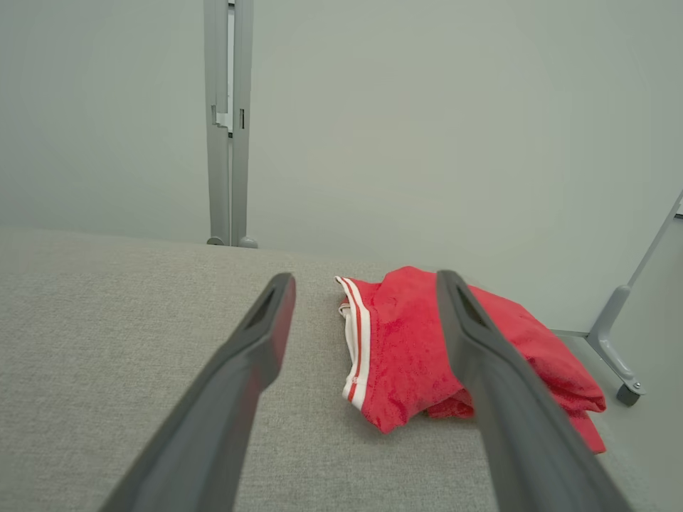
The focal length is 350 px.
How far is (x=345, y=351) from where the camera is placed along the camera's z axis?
0.318 metres

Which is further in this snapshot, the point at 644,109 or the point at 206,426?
the point at 644,109

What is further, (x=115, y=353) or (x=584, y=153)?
(x=584, y=153)

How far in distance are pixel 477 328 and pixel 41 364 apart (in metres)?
0.306

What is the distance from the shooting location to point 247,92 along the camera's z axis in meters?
0.646

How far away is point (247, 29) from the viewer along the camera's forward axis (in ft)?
1.965

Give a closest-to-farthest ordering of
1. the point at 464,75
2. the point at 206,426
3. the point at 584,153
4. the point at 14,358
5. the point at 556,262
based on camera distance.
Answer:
1. the point at 206,426
2. the point at 14,358
3. the point at 464,75
4. the point at 584,153
5. the point at 556,262

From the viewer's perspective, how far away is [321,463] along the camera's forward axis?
8.90 inches

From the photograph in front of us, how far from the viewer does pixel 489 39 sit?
0.616m

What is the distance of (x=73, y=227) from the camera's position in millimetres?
734

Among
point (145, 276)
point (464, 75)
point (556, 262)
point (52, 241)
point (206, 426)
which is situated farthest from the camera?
point (556, 262)

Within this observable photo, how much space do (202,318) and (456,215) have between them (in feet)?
2.006

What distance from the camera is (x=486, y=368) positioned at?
0.077 meters

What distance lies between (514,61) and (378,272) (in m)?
0.495

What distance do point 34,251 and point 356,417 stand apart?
390 mm

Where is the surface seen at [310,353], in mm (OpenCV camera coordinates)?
(-27, 85, 309)

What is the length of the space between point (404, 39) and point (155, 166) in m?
0.523

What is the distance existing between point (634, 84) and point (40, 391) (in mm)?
986

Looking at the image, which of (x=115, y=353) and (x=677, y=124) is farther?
(x=677, y=124)

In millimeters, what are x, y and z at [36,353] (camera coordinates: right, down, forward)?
(-226, 72, 258)

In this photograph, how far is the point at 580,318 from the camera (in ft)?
3.058

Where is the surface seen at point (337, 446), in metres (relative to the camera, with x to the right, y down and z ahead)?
(-0.003, 0.129, 0.238)

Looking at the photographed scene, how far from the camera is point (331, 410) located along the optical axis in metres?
0.261
